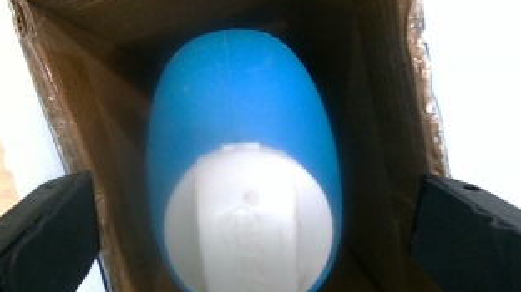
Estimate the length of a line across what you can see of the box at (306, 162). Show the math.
Real size ~ 9.8 cm
Endpoints: (65, 162), (443, 162)
Size in the image = 443 - 65 = 378 px
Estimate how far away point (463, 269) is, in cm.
7.4
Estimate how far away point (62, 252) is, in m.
0.07
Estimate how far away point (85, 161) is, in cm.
10.3
